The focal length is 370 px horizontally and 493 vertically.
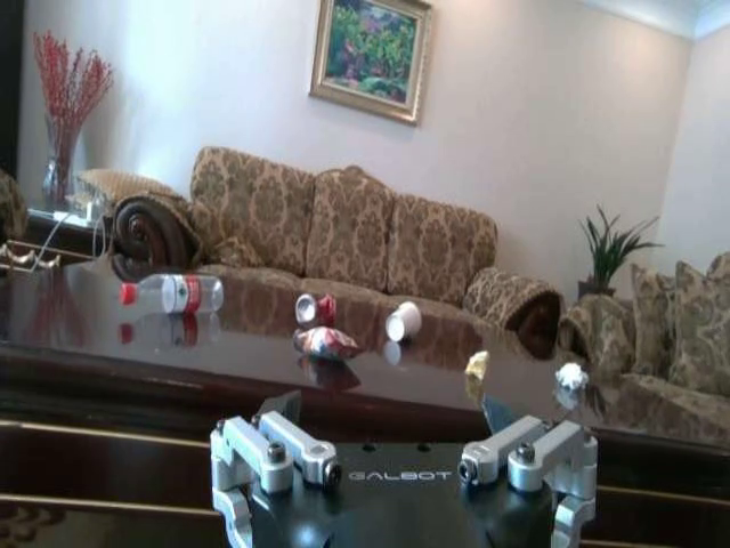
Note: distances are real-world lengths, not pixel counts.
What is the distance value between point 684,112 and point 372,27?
107.70 inches

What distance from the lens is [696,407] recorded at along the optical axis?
1.397 m

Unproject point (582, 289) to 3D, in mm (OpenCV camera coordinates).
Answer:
(1672, 58, 2906)

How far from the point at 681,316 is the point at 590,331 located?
0.359 meters

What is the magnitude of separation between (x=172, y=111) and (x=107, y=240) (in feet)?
3.648

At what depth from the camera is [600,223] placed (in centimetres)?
317.4

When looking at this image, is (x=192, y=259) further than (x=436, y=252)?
No

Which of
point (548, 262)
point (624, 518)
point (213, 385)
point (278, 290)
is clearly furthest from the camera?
point (548, 262)

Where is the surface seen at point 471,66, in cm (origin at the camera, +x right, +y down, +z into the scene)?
(80.2, -125.3, 290.8)

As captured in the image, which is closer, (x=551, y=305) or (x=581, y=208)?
(x=551, y=305)

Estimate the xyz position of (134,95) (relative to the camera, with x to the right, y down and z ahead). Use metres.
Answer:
(-1.649, -0.965, 2.575)

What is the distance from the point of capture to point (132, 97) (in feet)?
8.447

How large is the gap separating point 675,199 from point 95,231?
4.198m

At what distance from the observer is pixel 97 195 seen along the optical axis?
82.27 inches

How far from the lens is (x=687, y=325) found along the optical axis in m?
1.632

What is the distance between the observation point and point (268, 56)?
2687 mm

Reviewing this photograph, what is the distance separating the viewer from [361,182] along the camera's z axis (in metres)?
2.607

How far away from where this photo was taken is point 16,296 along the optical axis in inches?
29.57

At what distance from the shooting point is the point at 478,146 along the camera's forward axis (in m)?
2.963

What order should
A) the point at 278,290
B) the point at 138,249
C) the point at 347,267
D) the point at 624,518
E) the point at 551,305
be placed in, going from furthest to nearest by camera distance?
the point at 347,267 > the point at 551,305 > the point at 138,249 > the point at 278,290 > the point at 624,518

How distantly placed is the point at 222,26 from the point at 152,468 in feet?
8.627

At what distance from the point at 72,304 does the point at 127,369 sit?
0.987 ft

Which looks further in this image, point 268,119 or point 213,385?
point 268,119
